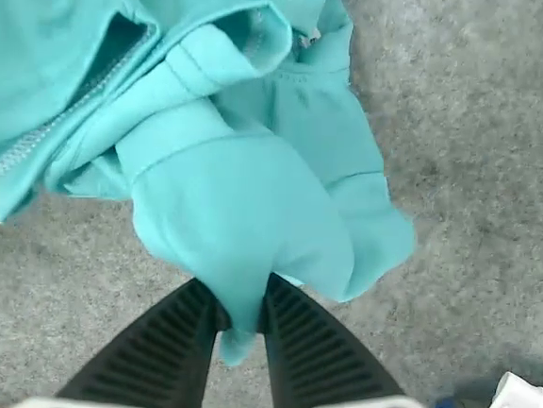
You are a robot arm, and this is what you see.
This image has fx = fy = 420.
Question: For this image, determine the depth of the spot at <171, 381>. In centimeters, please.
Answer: 8.7 centimeters

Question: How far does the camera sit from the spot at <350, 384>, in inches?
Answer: 3.4 inches

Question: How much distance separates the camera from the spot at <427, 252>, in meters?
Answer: 0.238 meters

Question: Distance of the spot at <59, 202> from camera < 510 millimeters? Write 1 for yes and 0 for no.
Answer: 1

